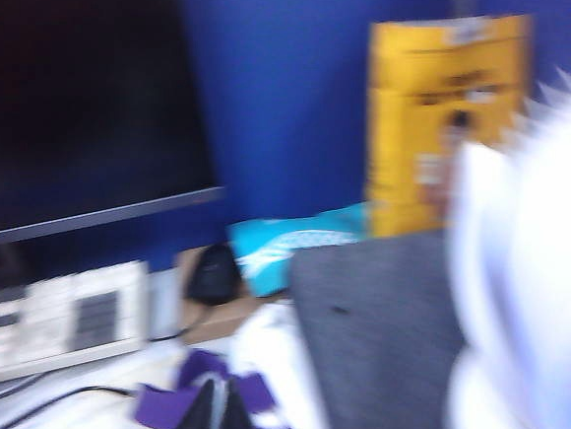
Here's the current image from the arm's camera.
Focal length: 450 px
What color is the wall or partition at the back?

Deep blue

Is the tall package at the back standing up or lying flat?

It is standing upright.

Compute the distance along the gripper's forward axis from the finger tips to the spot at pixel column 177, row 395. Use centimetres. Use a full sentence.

Counting only the direction the gripper points, the spot at pixel column 177, row 395 is ahead of the jaw tips by 18.2 cm.

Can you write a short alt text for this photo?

A blurry view of a cluttered desk with a dark screen, a desk phone and some colorful packages.

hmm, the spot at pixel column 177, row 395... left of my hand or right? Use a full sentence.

To reach the spot at pixel column 177, row 395, the hand has to go left.

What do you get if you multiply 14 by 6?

Multiplying 14 by 6 gives 84.

